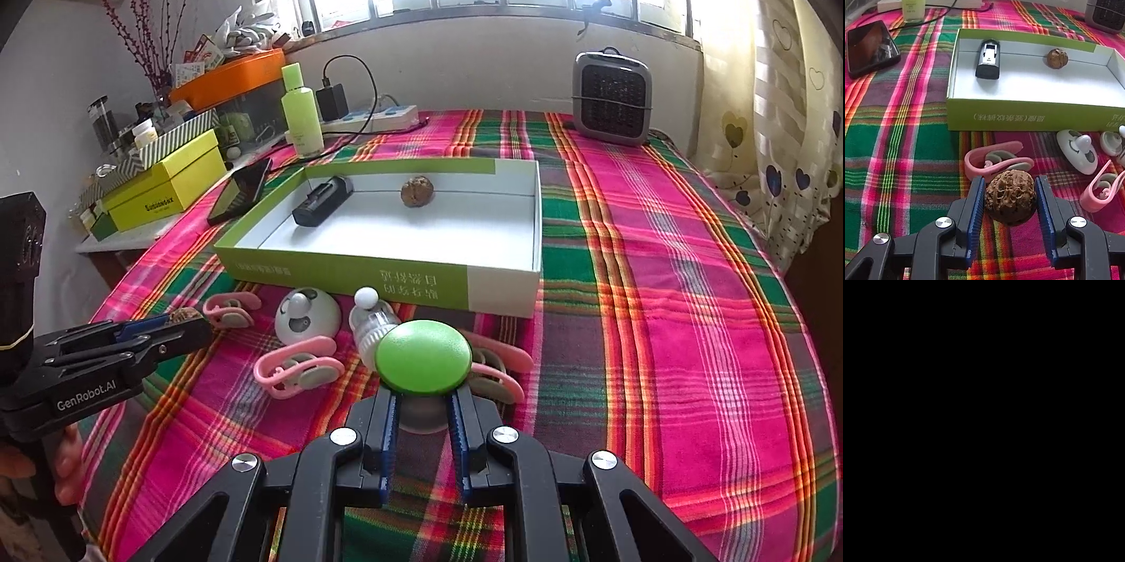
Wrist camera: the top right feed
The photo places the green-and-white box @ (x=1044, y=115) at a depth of 173 mm.
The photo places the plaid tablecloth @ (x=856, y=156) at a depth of 159 mm.
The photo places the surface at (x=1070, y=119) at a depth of 178 mm.
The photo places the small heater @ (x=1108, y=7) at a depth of 376 mm.
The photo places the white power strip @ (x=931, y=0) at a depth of 389 mm.
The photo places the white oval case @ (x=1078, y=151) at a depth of 152 mm.
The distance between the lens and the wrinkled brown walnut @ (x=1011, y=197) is 103 mm.
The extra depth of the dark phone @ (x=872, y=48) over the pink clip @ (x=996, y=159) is 99 mm.
